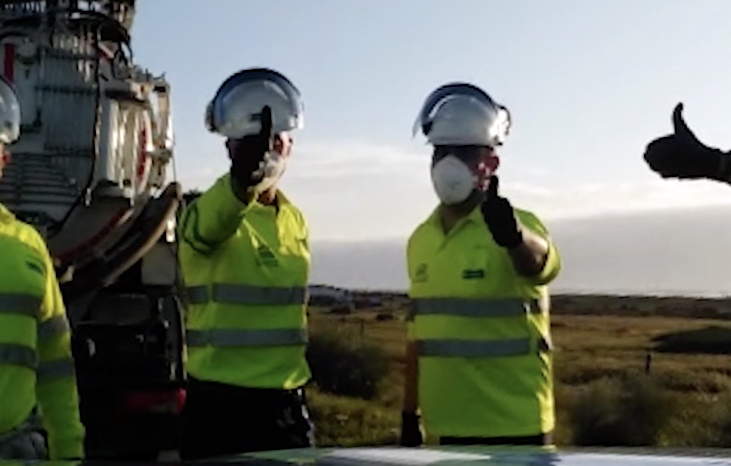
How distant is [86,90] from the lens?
9158 mm

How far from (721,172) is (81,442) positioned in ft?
7.39

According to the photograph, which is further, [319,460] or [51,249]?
[51,249]

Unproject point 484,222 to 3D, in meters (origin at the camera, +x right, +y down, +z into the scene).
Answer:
(0.43, -0.04, 5.27)

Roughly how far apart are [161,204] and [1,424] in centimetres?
540

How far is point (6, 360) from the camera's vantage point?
410cm

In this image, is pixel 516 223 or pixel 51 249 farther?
pixel 51 249

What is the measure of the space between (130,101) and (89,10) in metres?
0.65

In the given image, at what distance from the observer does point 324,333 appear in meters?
20.8

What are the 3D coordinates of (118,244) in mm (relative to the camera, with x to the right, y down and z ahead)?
(-1545, 72, 9165)

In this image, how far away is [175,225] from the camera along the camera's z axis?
9.30 metres

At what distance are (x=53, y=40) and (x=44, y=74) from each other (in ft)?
0.93

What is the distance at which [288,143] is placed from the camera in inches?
227

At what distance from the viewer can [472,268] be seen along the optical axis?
5.32 m

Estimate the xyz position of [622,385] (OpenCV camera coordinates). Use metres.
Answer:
(2.99, 1.78, 16.82)

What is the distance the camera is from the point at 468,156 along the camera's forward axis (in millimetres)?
5547

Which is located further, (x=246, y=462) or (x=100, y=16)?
(x=100, y=16)

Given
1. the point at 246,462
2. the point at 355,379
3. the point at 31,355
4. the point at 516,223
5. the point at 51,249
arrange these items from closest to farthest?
the point at 246,462, the point at 31,355, the point at 516,223, the point at 51,249, the point at 355,379

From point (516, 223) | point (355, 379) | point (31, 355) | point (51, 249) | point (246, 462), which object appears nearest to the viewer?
point (246, 462)

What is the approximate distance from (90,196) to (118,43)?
48.5 inches

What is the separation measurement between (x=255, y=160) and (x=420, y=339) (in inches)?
35.8

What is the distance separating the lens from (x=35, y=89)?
358 inches

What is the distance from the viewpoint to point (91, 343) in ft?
28.6
